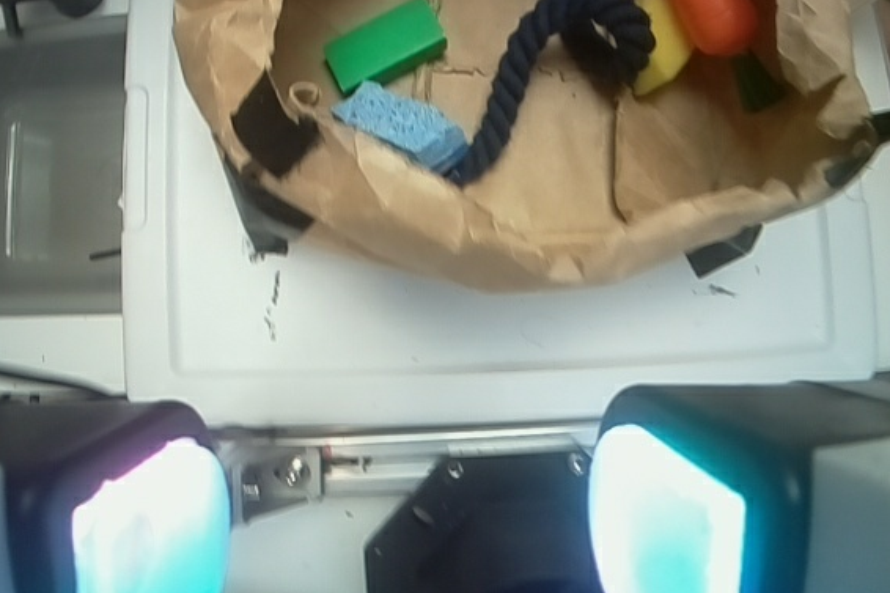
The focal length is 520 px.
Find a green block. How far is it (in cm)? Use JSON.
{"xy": [404, 36], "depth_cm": 26.5}
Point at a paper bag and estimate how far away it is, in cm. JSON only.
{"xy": [610, 183], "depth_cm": 27.4}
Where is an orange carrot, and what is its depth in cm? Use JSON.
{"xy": [713, 2], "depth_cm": 22.2}
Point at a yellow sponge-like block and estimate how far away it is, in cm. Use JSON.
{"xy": [673, 47], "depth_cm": 24.6}
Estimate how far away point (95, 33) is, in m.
0.308
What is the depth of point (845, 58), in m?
0.166
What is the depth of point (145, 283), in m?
0.278
